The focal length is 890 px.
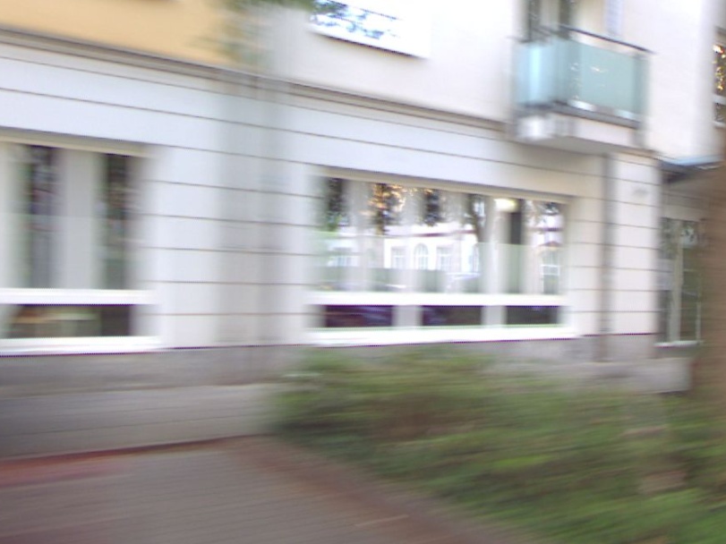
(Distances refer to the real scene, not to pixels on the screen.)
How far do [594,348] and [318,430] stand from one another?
731cm

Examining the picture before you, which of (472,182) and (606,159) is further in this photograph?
(606,159)

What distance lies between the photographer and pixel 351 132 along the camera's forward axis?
10404mm

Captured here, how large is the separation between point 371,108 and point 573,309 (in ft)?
14.4

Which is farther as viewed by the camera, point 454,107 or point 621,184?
point 621,184

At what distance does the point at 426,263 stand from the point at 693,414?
6629 millimetres

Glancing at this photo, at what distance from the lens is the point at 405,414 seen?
6.30 m

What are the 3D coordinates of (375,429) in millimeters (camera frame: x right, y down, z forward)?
(94, 1120, 6538)

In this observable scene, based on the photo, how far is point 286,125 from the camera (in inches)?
390

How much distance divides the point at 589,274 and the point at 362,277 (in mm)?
3917

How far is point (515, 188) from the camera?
39.9 feet

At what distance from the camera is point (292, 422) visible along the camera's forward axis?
6766 mm

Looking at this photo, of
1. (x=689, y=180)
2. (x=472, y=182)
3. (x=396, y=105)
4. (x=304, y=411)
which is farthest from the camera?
(x=689, y=180)

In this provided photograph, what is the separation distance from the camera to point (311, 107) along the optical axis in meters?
10.1

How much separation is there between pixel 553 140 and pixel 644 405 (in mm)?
7434

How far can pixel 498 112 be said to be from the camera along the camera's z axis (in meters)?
11.8

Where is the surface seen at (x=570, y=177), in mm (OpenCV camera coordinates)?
(2983, -1296, 12575)

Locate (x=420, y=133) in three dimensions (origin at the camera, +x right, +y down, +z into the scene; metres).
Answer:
(0.71, -1.64, 10.97)

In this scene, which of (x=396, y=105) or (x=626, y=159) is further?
(x=626, y=159)

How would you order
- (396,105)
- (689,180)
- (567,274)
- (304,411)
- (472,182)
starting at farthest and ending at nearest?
(689,180)
(567,274)
(472,182)
(396,105)
(304,411)

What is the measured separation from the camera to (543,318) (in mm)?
15439

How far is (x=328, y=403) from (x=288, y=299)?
11.6ft

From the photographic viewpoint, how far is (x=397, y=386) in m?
6.00
